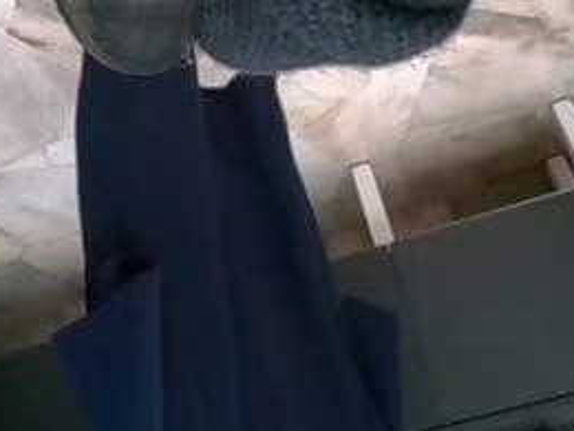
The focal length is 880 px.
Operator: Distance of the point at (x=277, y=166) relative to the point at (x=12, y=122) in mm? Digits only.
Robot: 505
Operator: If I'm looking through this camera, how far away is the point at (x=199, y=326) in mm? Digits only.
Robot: 880
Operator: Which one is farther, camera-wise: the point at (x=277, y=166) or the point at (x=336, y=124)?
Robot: point at (x=336, y=124)
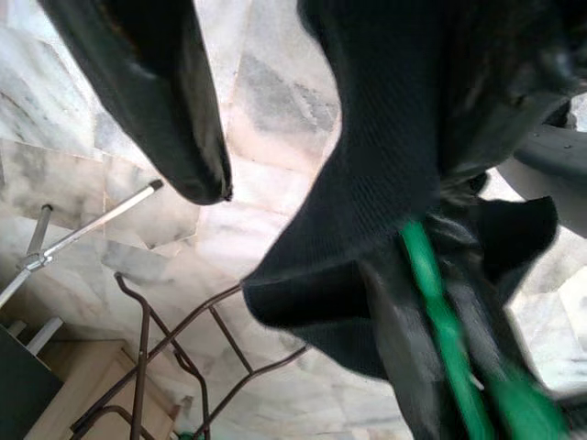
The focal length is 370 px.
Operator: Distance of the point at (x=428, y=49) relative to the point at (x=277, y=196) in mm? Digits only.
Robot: 909
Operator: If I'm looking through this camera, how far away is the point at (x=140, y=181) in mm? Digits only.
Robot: 1030
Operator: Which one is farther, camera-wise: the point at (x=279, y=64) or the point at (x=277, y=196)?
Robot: point at (x=277, y=196)
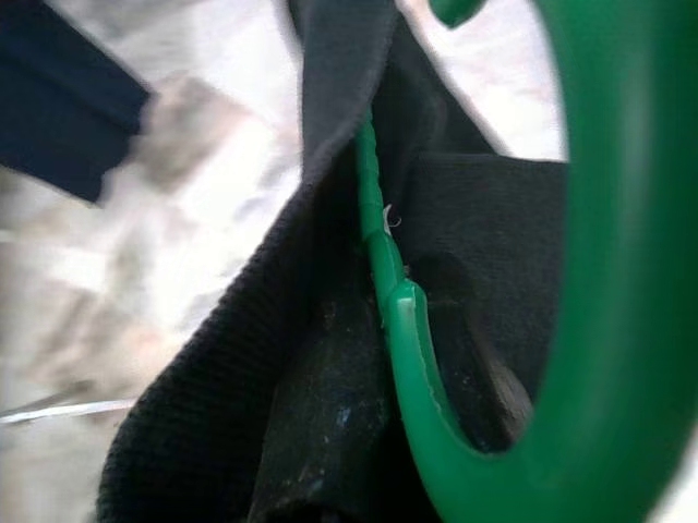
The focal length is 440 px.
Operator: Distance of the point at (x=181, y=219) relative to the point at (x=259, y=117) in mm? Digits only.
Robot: 313
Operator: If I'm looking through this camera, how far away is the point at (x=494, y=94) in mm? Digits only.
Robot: 830
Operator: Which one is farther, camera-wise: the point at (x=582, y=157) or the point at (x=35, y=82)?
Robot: point at (x=35, y=82)
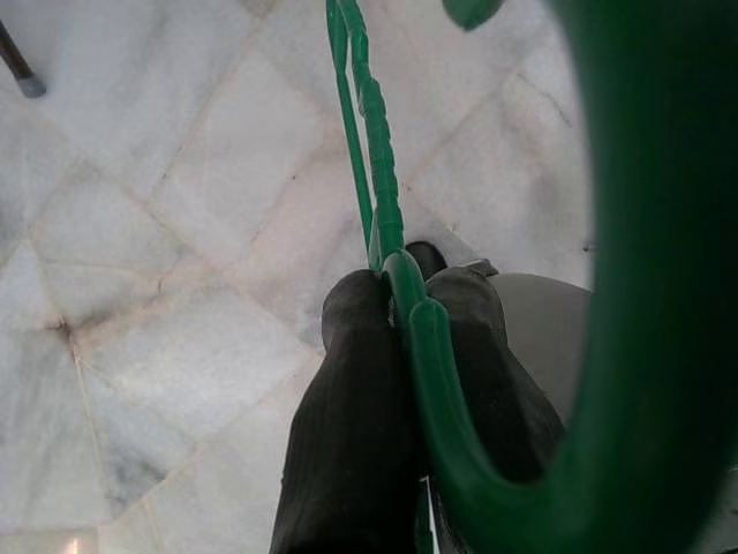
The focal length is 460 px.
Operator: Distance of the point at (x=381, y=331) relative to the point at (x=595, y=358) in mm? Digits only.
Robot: 31
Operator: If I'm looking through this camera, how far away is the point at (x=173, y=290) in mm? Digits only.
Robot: 616
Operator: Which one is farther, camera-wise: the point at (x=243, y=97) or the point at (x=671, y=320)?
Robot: point at (x=243, y=97)
